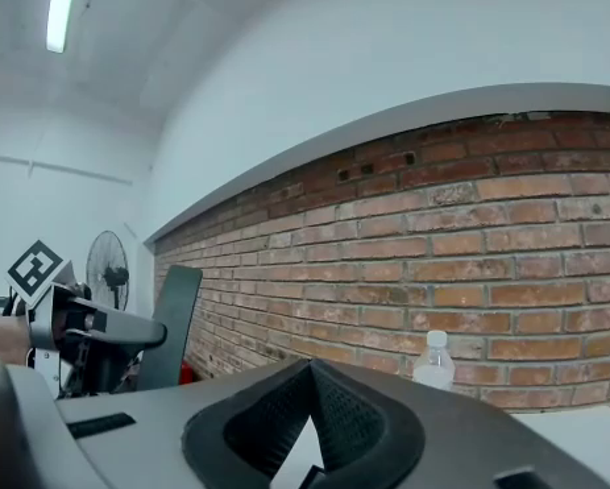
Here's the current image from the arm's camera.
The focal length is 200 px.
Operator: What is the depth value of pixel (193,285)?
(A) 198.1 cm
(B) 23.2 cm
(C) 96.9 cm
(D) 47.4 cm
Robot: B
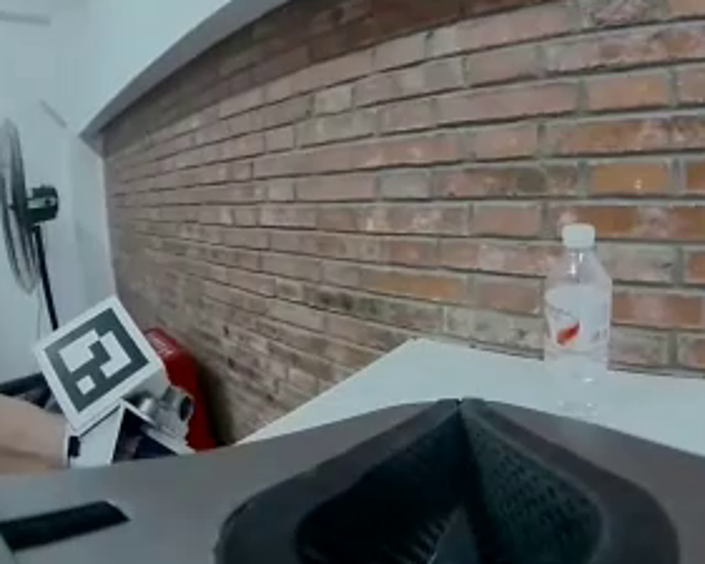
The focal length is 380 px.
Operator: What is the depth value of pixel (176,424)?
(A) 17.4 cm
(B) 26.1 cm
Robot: B
